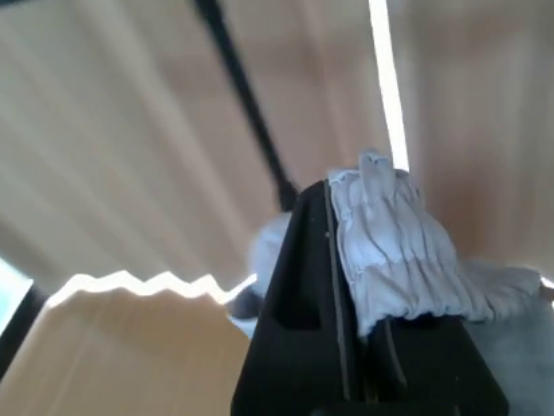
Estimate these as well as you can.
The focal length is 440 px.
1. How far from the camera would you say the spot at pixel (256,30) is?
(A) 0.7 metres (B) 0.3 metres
(A) 0.7 metres
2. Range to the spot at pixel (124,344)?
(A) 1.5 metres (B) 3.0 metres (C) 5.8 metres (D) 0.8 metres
(A) 1.5 metres
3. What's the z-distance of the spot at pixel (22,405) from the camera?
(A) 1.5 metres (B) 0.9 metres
(A) 1.5 metres
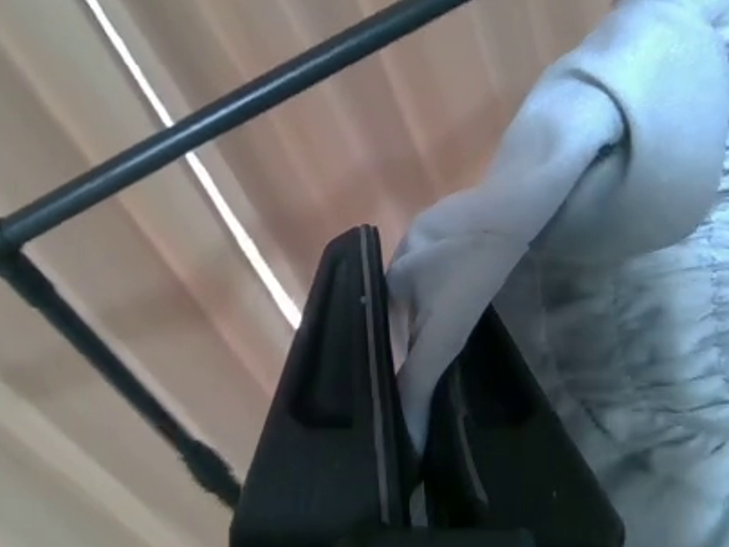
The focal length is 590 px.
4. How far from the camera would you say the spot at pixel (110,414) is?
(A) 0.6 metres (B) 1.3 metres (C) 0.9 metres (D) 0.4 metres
(C) 0.9 metres
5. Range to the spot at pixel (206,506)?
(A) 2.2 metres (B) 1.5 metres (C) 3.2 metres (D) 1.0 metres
(D) 1.0 metres
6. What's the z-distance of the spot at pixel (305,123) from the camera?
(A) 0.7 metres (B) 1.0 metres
(A) 0.7 metres
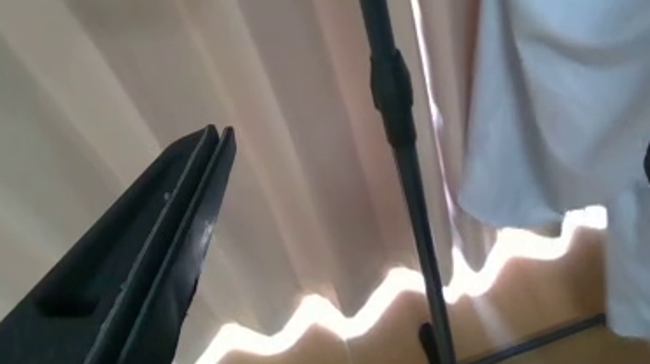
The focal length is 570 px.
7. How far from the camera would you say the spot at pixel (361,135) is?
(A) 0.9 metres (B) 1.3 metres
(A) 0.9 metres
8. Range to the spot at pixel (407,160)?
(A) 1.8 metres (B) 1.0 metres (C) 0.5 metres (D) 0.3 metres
(C) 0.5 metres
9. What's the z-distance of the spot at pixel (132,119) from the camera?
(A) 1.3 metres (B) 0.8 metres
(B) 0.8 metres
